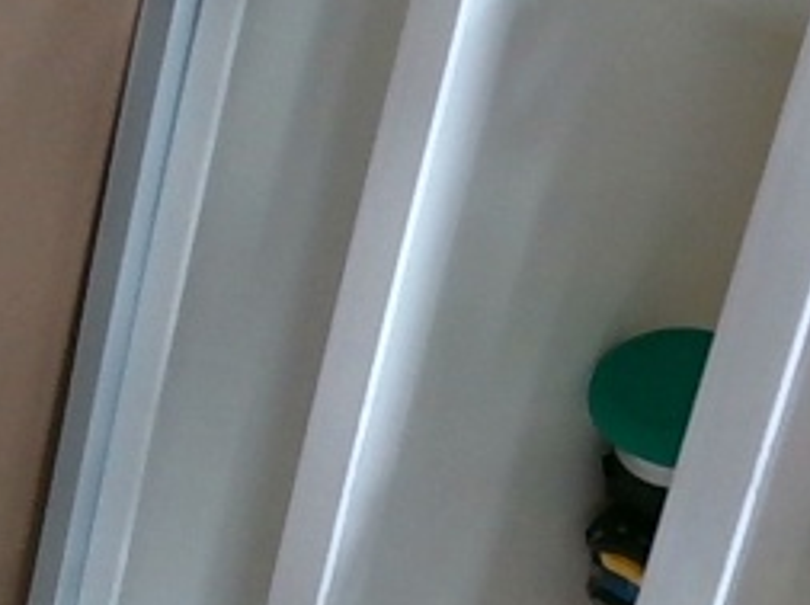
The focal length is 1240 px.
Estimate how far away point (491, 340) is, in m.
0.22
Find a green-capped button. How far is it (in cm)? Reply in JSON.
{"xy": [648, 379], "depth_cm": 24.7}
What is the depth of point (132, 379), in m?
0.25
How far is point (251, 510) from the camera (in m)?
0.27
